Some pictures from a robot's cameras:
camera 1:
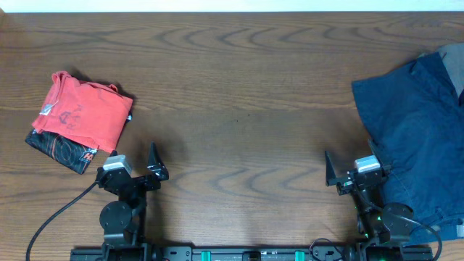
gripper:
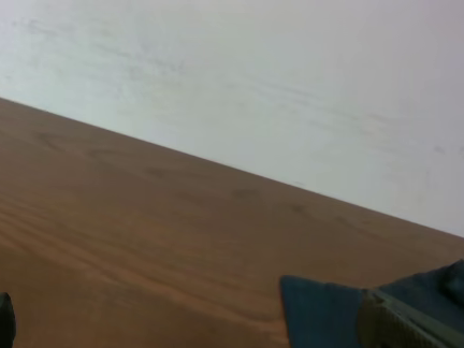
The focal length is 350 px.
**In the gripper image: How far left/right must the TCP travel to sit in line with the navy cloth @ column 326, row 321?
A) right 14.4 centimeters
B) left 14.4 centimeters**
A)

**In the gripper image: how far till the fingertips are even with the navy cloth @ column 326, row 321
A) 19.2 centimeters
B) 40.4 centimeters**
A)

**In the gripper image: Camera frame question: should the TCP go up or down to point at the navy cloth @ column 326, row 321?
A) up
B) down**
B)

